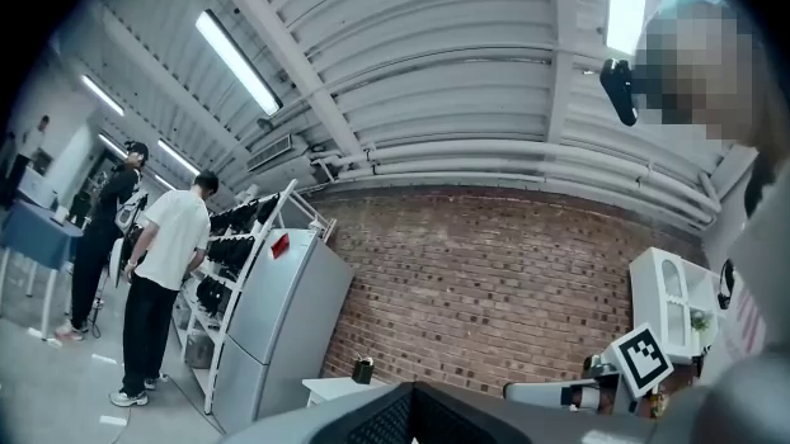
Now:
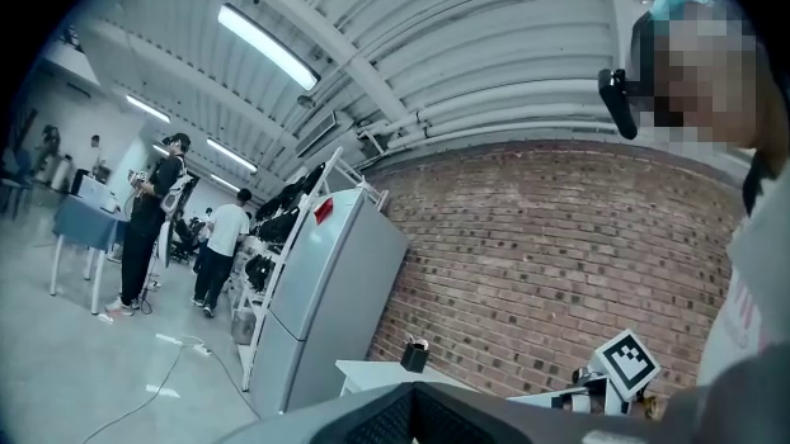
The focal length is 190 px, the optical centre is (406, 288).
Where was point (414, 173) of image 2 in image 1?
[361, 204]
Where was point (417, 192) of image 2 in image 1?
[362, 223]
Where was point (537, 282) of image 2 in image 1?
[457, 308]
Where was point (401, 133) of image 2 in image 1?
[352, 167]
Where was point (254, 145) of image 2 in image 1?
[205, 151]
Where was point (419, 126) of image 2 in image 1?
[369, 163]
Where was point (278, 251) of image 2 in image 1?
[233, 278]
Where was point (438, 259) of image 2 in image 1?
[380, 287]
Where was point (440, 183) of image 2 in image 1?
[383, 218]
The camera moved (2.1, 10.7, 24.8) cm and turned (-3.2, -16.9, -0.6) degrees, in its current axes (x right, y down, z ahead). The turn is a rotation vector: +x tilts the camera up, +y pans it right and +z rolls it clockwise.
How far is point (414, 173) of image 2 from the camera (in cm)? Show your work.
In image 1: (361, 204)
Lens distortion: too large to triangulate
Depth by eye ≈ 172.1 cm
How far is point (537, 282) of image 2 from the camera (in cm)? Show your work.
In image 1: (457, 308)
Lens distortion: too large to triangulate
Depth by eye ≈ 87.4 cm
